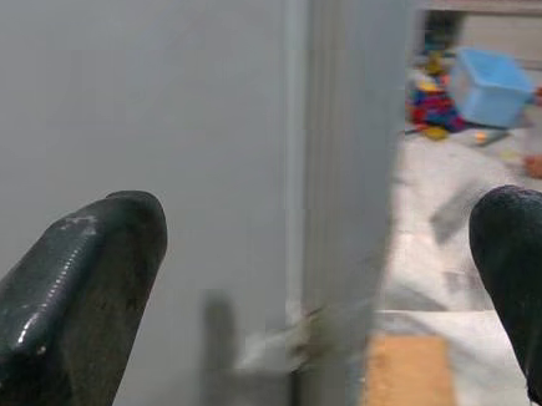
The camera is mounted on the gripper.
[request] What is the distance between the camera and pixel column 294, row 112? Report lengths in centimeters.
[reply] approx. 19.6 cm
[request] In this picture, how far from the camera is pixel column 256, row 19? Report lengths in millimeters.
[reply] approx. 173 mm
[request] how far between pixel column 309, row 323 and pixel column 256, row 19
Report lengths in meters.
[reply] approx. 0.158 m
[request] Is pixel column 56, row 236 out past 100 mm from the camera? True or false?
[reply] false
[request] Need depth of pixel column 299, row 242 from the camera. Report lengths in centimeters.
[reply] approx. 23.2 cm
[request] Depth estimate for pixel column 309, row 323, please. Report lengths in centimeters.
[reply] approx. 26.5 cm
